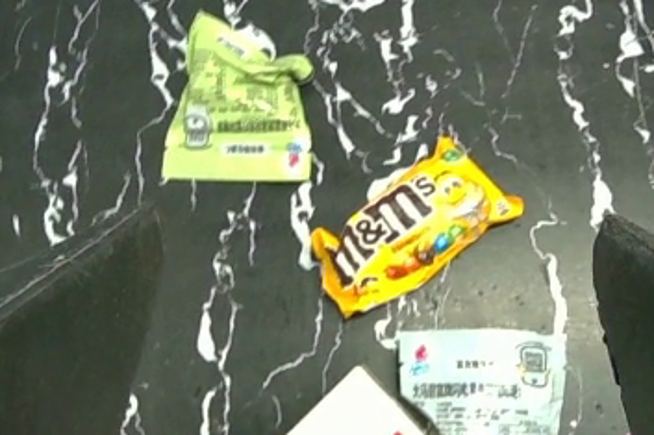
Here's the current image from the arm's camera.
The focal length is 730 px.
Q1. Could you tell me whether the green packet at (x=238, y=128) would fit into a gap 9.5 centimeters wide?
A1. Yes

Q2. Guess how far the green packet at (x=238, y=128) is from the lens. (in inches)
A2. The depth is 17.1 inches.

